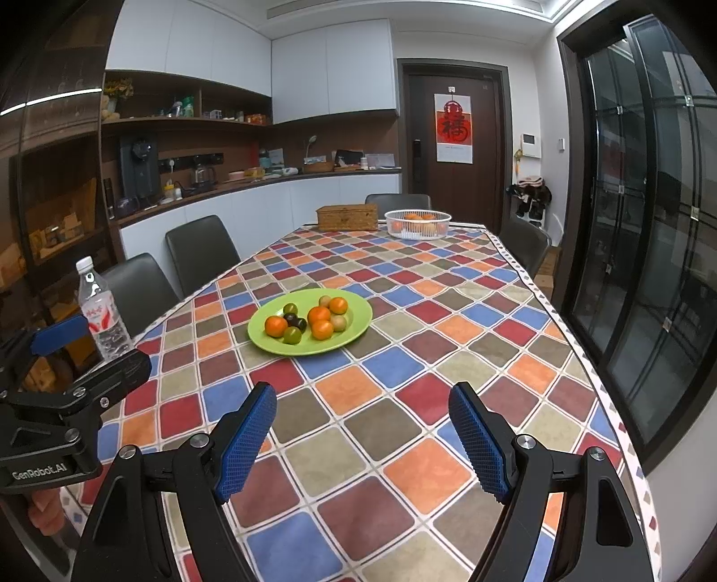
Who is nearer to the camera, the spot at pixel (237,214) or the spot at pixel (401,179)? the spot at pixel (237,214)
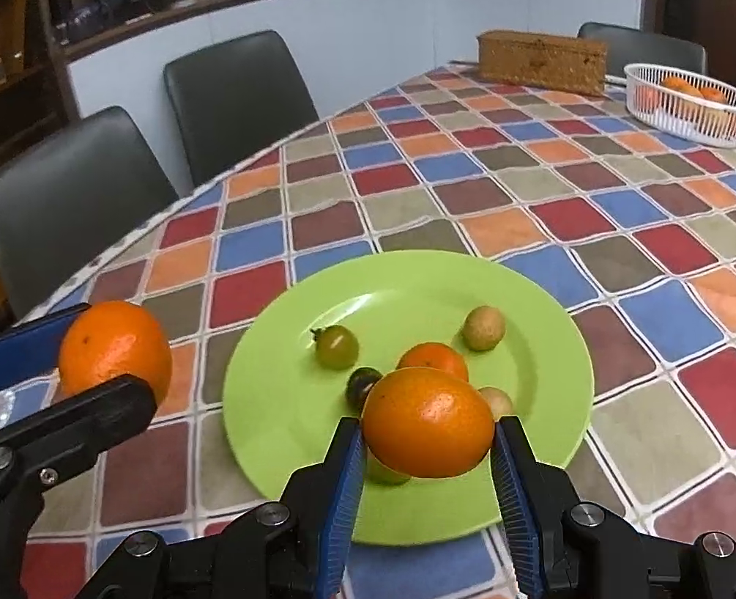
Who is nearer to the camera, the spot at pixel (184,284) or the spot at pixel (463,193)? the spot at pixel (184,284)
